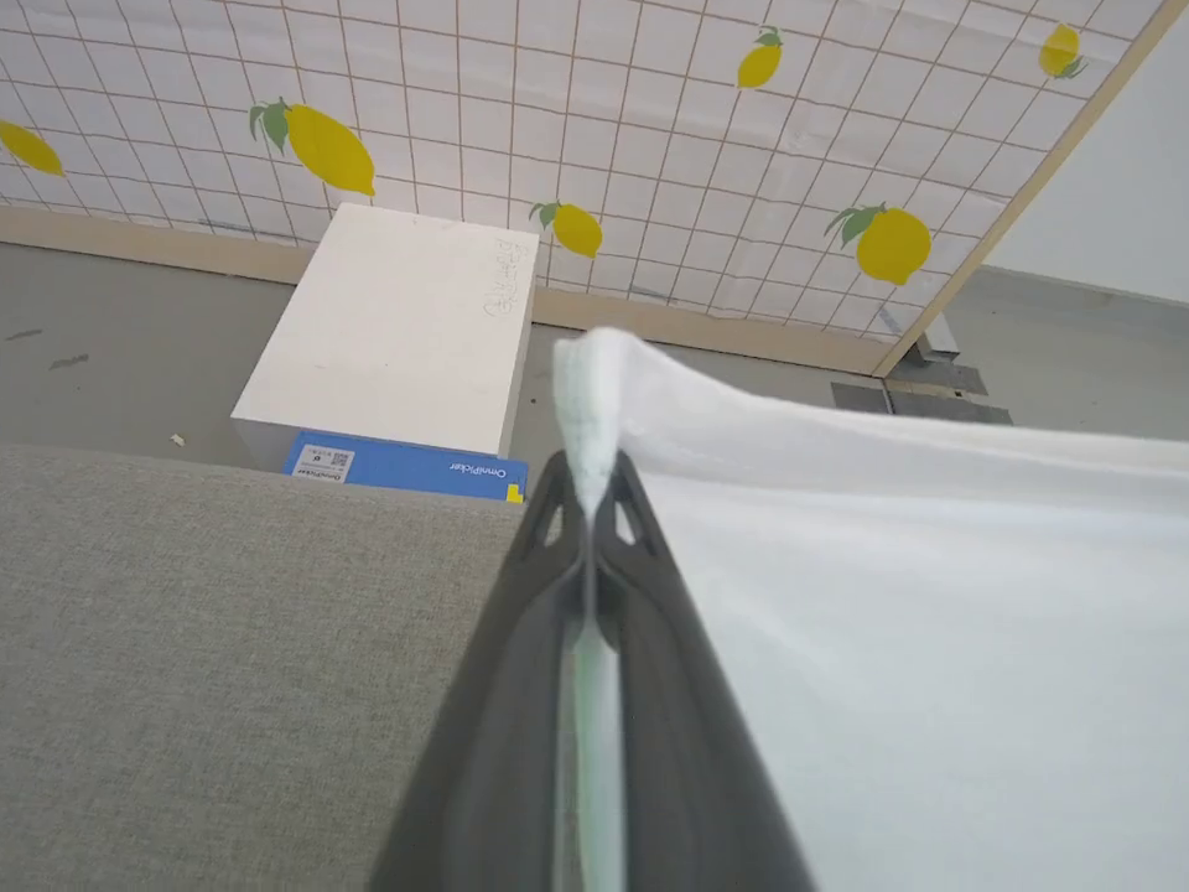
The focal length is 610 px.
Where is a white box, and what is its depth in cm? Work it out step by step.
Pixel: (399, 338)
Opposite edges: (274, 330), (520, 371)
Size in the image = √((520 - 274)² + (371 - 330)²) = 249 px
Real size ≈ 23.3 cm
Distance from the camera = focal length × real size / size in the image = 610 × 23.3 / 249 = 57.1 cm
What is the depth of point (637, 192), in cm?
63.5
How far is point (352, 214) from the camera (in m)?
0.67
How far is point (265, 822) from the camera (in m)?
0.17
